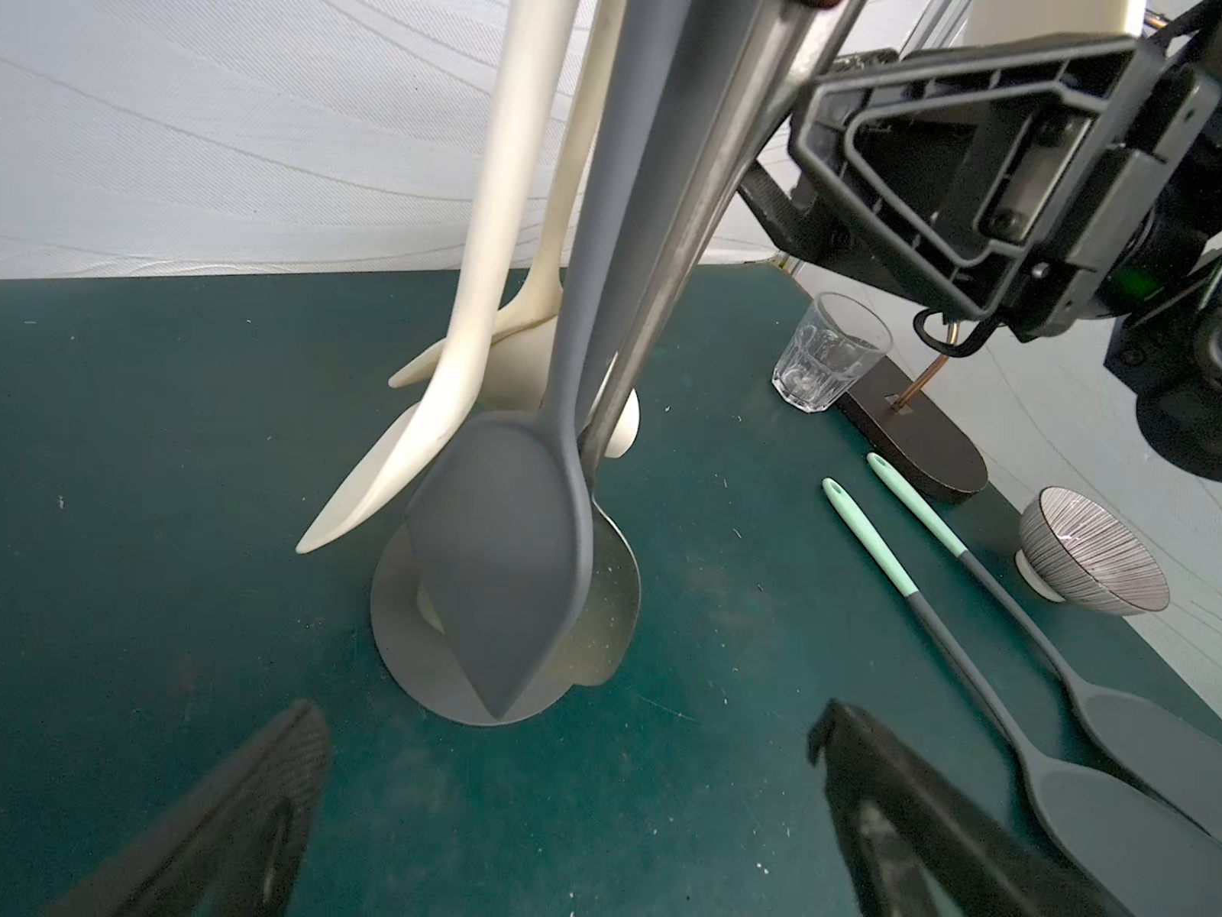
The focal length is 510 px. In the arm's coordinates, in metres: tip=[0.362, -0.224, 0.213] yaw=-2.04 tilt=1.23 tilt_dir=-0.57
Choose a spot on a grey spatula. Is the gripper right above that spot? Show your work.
Grey spatula: pixel (1134, 845)
Going straight down, the gripper lands at: (452, 859)
Offset right in the image: about 0.403 m
Offset up in the image: about 0.015 m
Image right, in the arm's axes = (cos(yaw), sin(yaw)) = (cos(-2.04), sin(-2.04)) = (-0.452, -0.892)
Image up, in the arm's axes = (-sin(yaw), cos(yaw)) = (0.892, -0.452)
Move = offset right * image right + offset up * image up = 0.403 * (-0.452, -0.892) + 0.015 * (0.892, -0.452) = (-0.169, -0.366) m
New position = tip + move = (0.362, -0.224) + (-0.169, -0.366) = (0.193, -0.590) m
Length of the move = sqrt((-0.169)^2 + (-0.366)^2) = 0.403 m
Lined up (within 0.02 m)? 0.403 >= 0.02, so no
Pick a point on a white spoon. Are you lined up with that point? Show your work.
White spoon: pixel (391, 472)
Going straight down, the gripper lands at: (452, 859)
Offset right in the image: about -0.051 m
Offset up in the image: about 0.087 m
Image right, in the arm's axes = (cos(yaw), sin(yaw)) = (cos(-2.04), sin(-2.04)) = (-0.452, -0.892)
Image up, in the arm's axes = (-sin(yaw), cos(yaw)) = (0.892, -0.452)
Move = offset right * image right + offset up * image up = -0.051 * (-0.452, -0.892) + 0.087 * (0.892, -0.452) = (0.101, 0.006) m
New position = tip + move = (0.362, -0.224) + (0.101, 0.006) = (0.463, -0.218) m
Length of the move = sqrt(0.101^2 + 0.006^2) = 0.101 m
Lined up (within 0.02 m)? 0.101 >= 0.02, so no
